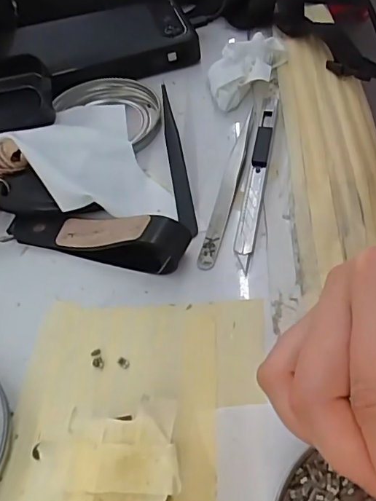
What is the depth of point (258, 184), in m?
0.287
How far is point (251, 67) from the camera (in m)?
0.337
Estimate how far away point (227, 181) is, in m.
0.276
